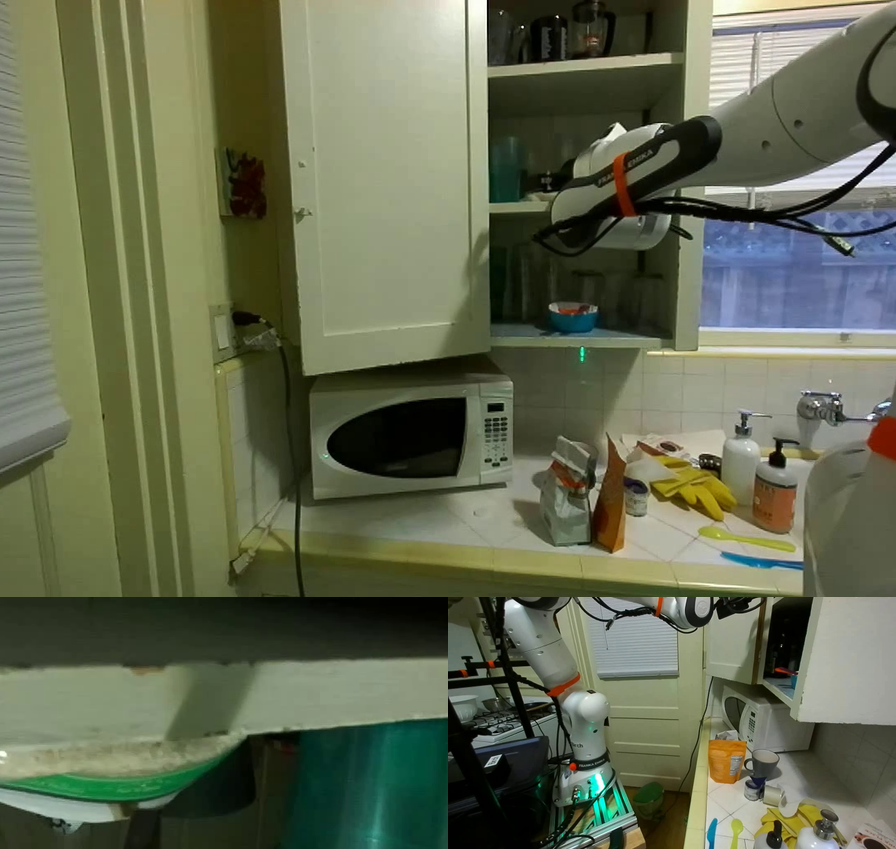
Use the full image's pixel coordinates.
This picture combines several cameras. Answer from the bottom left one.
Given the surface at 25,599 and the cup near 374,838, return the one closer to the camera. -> Pretty sure it's the cup near 374,838.
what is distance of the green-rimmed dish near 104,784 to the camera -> The camera is 21 centimetres from the green-rimmed dish near 104,784.
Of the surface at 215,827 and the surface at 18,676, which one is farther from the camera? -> Looks like the surface at 215,827.
